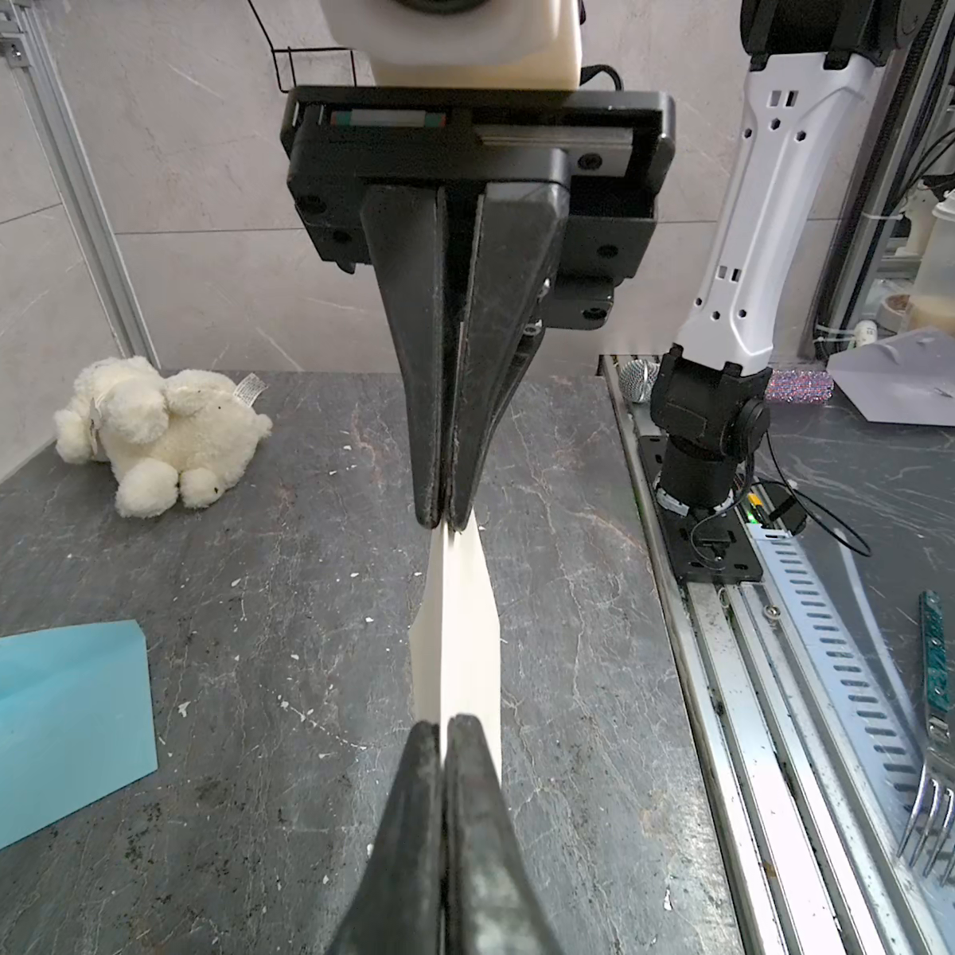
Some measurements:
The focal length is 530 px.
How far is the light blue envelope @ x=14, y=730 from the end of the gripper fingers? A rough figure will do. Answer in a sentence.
The gap between the jaw tips and the light blue envelope @ x=14, y=730 is about 43 centimetres.
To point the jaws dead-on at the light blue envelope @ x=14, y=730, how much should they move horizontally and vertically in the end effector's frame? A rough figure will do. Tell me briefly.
You'd move 30 centimetres left and 24 centimetres down.
